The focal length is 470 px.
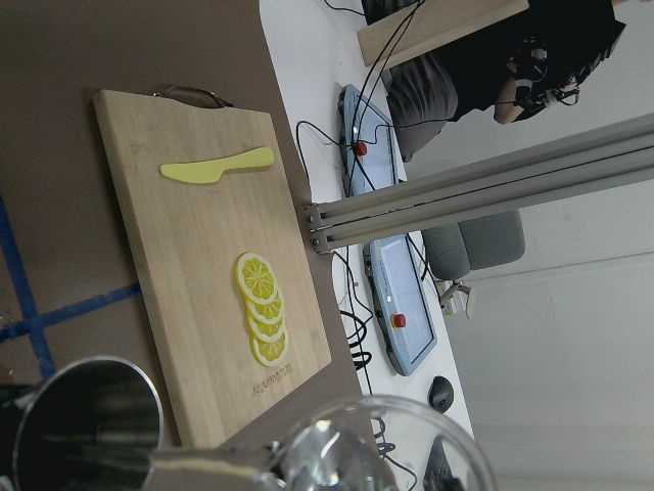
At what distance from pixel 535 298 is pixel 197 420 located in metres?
2.308

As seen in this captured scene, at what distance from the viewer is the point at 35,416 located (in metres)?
0.143

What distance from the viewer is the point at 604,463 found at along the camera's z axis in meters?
2.175

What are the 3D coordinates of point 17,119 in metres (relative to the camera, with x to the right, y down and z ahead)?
(-0.232, -0.093, 0.353)

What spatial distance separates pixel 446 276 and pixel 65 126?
1.894m

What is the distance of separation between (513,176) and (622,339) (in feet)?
7.125

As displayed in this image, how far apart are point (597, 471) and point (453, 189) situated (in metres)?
2.231

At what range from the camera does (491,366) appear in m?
2.594

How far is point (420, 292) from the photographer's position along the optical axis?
1.150 m

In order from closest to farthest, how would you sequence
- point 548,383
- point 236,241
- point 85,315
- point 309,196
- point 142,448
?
1. point 142,448
2. point 85,315
3. point 236,241
4. point 309,196
5. point 548,383

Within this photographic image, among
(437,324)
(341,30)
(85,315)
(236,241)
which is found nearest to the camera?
(85,315)

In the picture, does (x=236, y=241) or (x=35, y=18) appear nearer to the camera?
(x=35, y=18)

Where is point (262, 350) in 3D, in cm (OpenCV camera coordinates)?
(-7.0, 11.2, 49.7)

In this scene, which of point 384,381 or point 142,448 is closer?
point 142,448

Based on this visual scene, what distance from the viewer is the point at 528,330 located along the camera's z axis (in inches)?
96.60

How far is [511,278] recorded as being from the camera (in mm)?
2442

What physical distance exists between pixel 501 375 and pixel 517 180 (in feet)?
7.645

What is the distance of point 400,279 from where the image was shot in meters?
1.070

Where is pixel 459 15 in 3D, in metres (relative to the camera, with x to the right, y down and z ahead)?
(0.305, -0.531, 1.100)

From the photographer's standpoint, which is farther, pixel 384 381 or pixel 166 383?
pixel 384 381

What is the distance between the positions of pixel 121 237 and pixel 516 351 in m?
2.475

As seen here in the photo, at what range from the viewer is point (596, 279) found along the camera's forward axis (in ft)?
7.359

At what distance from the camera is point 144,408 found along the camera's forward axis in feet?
0.499
